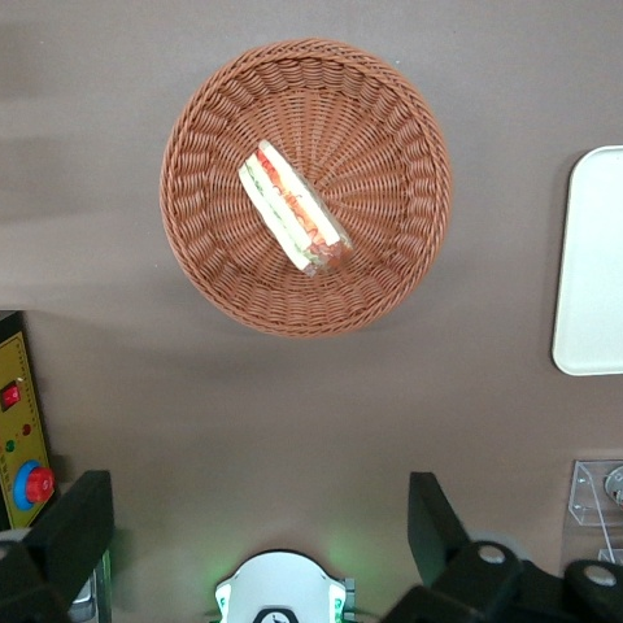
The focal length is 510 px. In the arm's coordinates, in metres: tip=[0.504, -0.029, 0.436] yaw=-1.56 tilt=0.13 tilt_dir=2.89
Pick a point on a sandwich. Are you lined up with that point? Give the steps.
Sandwich: pixel (295, 209)
Where the gripper would land: (301, 256)
Offset right in the picture ≈ -0.001 m
Offset up in the picture ≈ 0.061 m
Picture right, in the arm's axes = (cos(yaw), sin(yaw)) = (cos(-1.56), sin(-1.56)) = (0.011, -1.000)
Picture up, in the arm's axes = (-sin(yaw), cos(yaw)) = (1.000, 0.011)
Move = offset right × picture right + offset up × picture up = -0.001 × (0.011, -1.000) + 0.061 × (1.000, 0.011) = (0.061, 0.002) m
Goal = tip + move = (0.504, -0.029) + (0.061, 0.002) = (0.565, -0.027) m
Distance to move = √(0.061² + 0.002²) = 0.061 m
Lined up (within 0.02 m)? 0.061 ≥ 0.02, so no
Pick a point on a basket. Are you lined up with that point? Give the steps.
Basket: pixel (403, 253)
Where the gripper would land: (301, 256)
Offset right in the picture ≈ 0.111 m
Offset up in the picture ≈ 0.008 m
Picture right, in the arm's axes = (cos(yaw), sin(yaw)) = (cos(-1.56), sin(-1.56)) = (0.011, -1.000)
Picture up, in the arm's axes = (-sin(yaw), cos(yaw)) = (1.000, 0.011)
Move = offset right × picture right + offset up × picture up = 0.111 × (0.011, -1.000) + 0.008 × (1.000, 0.011) = (0.009, -0.111) m
Goal = tip + move = (0.504, -0.029) + (0.009, -0.111) = (0.513, -0.140) m
Distance to move = √(0.009² + (-0.111)²) = 0.111 m
Lined up (within 0.02 m)? 0.111 ≥ 0.02, so no
